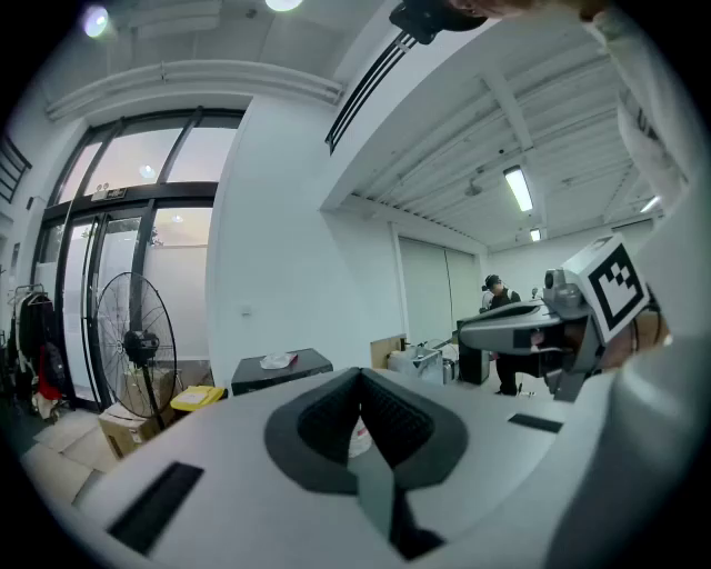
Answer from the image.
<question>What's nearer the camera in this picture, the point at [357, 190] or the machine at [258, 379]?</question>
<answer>the machine at [258, 379]</answer>
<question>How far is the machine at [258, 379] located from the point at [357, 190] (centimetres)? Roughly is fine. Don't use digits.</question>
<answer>two hundred eighteen centimetres</answer>
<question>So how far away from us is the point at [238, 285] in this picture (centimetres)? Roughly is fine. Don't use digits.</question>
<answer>one hundred thirty-seven centimetres</answer>
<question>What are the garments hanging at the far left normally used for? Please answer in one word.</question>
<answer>Wearing</answer>
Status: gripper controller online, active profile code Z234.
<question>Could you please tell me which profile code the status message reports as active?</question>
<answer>The active profile code is Z234.</answer>
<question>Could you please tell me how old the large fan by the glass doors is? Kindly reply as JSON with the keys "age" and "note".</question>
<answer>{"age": null, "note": "The fan's age can't be told from the photo."}</answer>
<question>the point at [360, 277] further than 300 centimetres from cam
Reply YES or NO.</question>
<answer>NO</answer>
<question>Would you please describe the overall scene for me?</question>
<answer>This is a wide, fisheye view of a white-walled indoor space with tall, dark-framed glass doors on the left and a large fan standing near them. A gripper with dark fingers fills the foreground, and another device with a black-and-white square marker is on the right. A person in dark clothing and a cap stands in the background under bright ceiling lights.</answer>
